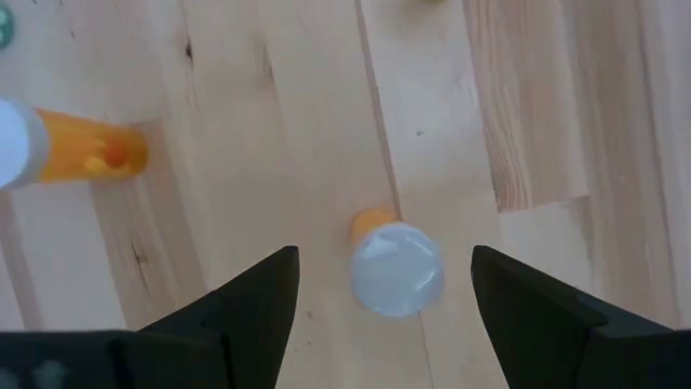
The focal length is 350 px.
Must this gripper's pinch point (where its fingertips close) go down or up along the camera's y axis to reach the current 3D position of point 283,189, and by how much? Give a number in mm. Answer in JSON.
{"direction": "up", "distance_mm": 22}

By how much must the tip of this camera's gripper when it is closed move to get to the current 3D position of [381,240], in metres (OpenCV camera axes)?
(-0.002, -0.007, -0.012)

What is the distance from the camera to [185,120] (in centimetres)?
15.1

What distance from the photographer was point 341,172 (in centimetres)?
15.5

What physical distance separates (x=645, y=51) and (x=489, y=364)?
161 millimetres

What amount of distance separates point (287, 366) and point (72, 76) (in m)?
0.159

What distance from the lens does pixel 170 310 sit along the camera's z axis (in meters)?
0.157

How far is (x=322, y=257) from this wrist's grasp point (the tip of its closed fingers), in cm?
5.5

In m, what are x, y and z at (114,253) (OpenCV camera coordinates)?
(-0.105, 0.025, 0.154)

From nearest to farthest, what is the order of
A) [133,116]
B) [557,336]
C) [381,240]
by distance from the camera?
[557,336] → [381,240] → [133,116]

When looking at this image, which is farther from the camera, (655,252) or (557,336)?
(655,252)

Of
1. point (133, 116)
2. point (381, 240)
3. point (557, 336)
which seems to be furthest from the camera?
point (133, 116)

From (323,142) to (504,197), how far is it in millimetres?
86

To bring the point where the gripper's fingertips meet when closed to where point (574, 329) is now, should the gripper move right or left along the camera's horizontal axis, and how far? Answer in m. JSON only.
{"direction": "right", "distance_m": 0.028}

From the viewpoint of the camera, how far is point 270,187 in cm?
15.5

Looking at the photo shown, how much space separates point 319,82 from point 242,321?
0.369 ft

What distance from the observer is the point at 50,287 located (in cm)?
15.4

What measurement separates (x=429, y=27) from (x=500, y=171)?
71 mm

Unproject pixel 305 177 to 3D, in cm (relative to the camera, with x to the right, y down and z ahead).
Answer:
(-2.0, -0.9, 15.5)

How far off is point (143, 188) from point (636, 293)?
234 mm

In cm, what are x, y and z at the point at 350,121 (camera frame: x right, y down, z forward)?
(0.0, -3.4, 15.4)

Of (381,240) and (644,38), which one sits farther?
(644,38)

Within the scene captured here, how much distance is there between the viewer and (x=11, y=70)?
0.147 meters

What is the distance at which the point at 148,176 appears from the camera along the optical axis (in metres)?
0.152

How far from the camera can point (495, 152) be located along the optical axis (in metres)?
0.158

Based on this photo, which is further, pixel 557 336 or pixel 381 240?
pixel 381 240

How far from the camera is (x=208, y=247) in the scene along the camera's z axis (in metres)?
0.156
